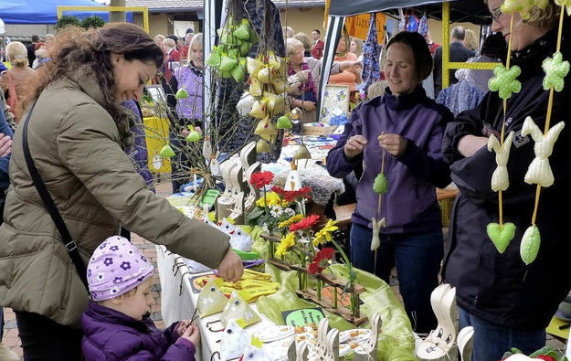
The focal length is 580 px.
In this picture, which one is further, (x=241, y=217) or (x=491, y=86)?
(x=241, y=217)

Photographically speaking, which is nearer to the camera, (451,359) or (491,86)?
(491,86)

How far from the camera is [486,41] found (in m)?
2.15

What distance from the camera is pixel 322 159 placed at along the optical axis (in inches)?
189

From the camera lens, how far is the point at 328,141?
572cm

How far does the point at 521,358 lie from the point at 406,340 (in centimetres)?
92

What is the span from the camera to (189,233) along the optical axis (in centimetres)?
178

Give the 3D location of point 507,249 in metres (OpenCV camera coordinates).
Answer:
(0.62, 0.19, 1.63)

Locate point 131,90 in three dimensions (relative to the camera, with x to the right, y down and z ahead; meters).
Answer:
(-0.53, -0.31, 2.01)

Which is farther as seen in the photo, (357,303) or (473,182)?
(357,303)

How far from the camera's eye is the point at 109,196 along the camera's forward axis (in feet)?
5.62

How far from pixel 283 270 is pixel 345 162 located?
57cm

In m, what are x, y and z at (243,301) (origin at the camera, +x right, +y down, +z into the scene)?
(-0.15, 0.42, 2.02)

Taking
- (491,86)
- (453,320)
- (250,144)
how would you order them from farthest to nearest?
(250,144)
(453,320)
(491,86)

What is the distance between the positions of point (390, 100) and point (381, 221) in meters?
0.55

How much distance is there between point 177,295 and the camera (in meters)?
2.84

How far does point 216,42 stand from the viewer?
392 cm

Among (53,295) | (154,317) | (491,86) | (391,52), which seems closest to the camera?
(491,86)

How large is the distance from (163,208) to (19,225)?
0.49 metres

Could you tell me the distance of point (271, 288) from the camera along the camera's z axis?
225 centimetres

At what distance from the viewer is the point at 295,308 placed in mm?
2121

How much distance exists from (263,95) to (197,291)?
3.53 feet

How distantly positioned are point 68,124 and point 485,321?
4.47 ft
